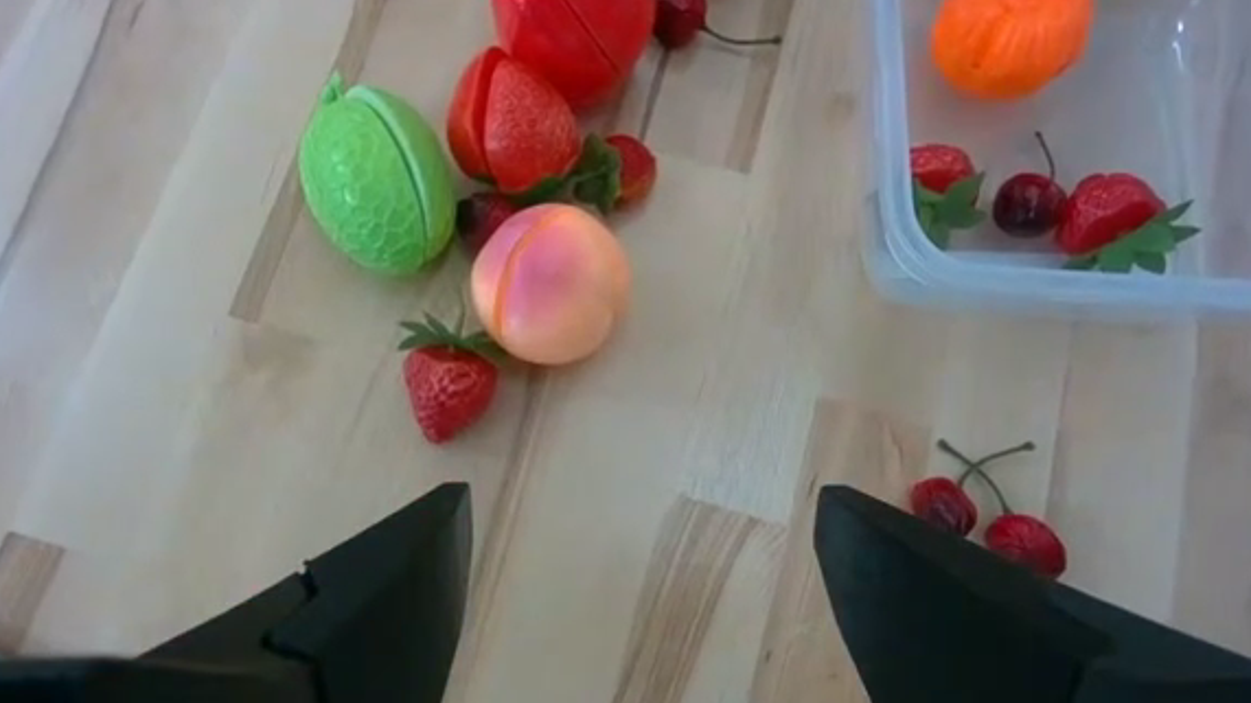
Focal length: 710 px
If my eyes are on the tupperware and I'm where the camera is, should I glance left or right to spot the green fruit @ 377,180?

Left

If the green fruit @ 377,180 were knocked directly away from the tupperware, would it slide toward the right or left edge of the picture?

Left

